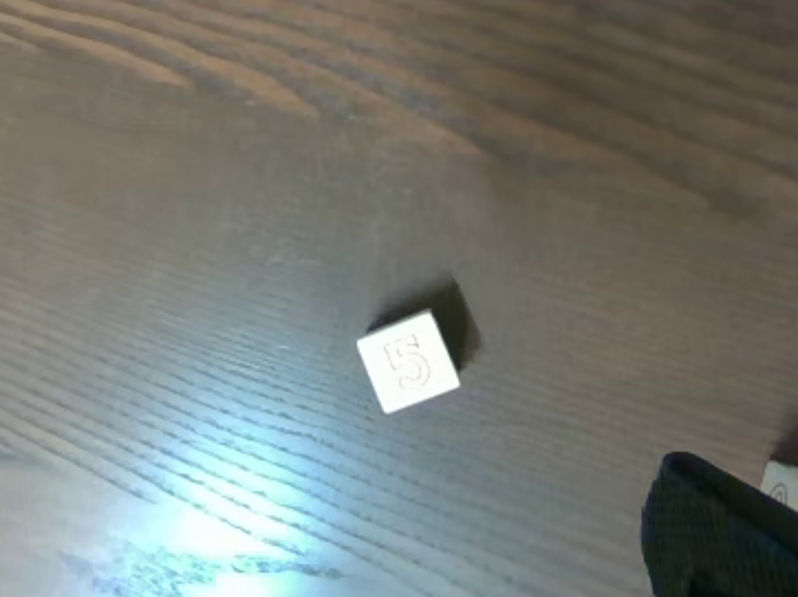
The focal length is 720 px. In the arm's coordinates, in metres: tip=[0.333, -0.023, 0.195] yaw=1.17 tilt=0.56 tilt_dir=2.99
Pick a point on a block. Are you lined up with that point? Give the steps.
Block: pixel (408, 366)
Going straight down, the gripper lands at: (377, 363)
Error right in the image ≈ 0.011 m
Error up in the image ≈ -0.001 m
Image right, in the arm's axes = (cos(yaw), sin(yaw)) = (cos(1.17), sin(1.17)) = (0.390, 0.921)
Image up, in the arm's axes = (-sin(yaw), cos(yaw)) = (-0.921, 0.390)
Move = error right · image right + error up · image up = 0.011 · (0.390, 0.921) + (-0.001) · (-0.921, 0.390) = (0.005, 0.010) m
New position = tip + move = (0.333, -0.023) + (0.005, 0.010) = (0.338, -0.013) m
Length of the move = √(0.005² + 0.010²) = 0.011 m
Lined up (within 0.02 m)? 0.011 < 0.02, so yes
